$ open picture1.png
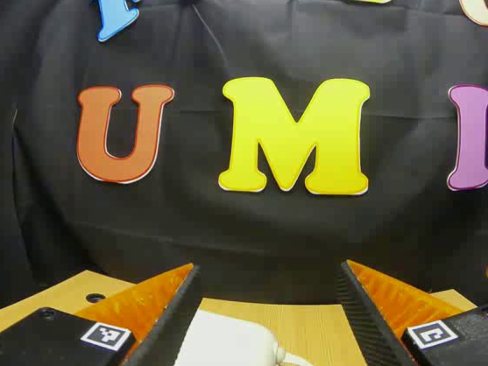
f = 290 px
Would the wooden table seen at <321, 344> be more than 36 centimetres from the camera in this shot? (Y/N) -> Y
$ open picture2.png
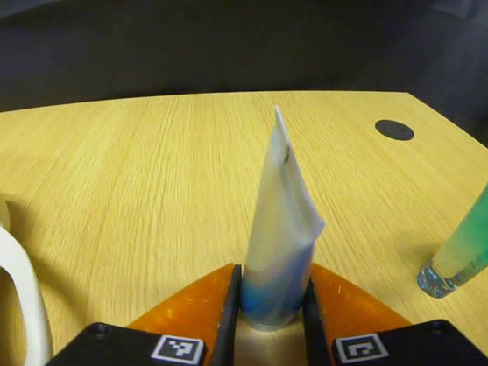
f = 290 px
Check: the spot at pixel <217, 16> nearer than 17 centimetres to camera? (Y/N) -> N
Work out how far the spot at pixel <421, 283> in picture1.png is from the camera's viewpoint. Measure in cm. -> 64.2 centimetres
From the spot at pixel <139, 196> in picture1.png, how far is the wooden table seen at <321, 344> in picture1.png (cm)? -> 57.8 centimetres
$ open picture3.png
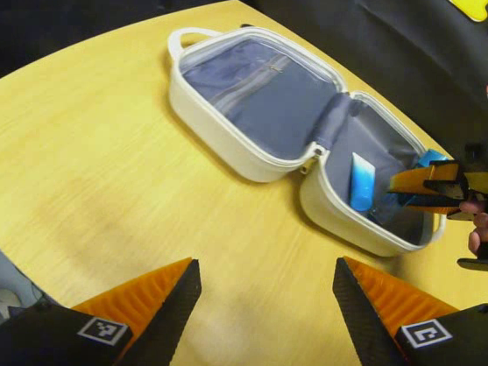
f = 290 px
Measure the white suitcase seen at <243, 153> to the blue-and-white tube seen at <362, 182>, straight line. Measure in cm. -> 20.5 centimetres
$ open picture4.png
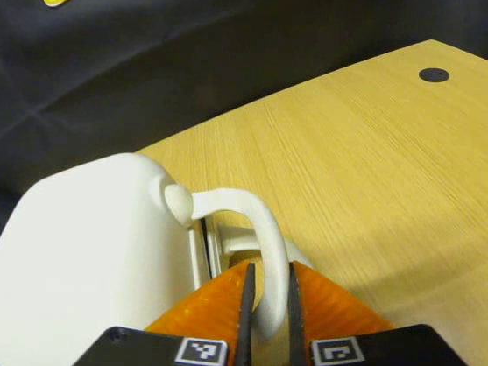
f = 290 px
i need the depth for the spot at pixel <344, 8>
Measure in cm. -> 34.6 centimetres
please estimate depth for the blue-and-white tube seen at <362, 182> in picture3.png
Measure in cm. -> 38.1 centimetres
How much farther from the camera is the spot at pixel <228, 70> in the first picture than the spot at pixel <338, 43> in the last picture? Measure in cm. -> 21.8 centimetres
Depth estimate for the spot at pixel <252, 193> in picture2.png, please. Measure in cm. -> 22.3 centimetres
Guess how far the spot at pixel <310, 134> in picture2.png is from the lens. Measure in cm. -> 29.4 centimetres
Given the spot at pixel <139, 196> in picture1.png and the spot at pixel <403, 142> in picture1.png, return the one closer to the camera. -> the spot at pixel <403, 142> in picture1.png
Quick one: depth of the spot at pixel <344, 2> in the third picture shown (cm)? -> 49.1 centimetres
